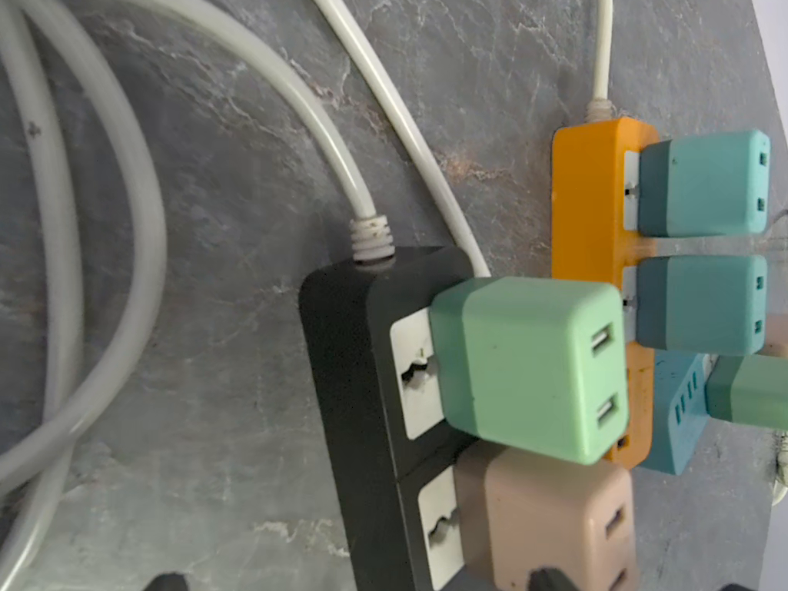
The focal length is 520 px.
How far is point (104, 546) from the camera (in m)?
0.128
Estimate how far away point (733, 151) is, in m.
0.218
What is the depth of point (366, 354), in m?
0.143
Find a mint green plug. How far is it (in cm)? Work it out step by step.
Pixel: (526, 337)
Endpoints: (437, 376), (625, 366)
Size in the image = √((625 - 437)² + (376 - 366)²) = 188 px
Physical size ≈ 4.9 cm
Distance from the camera = focal length · physical size / size in the image = 520 · 4.9 / 188 = 13.6 cm
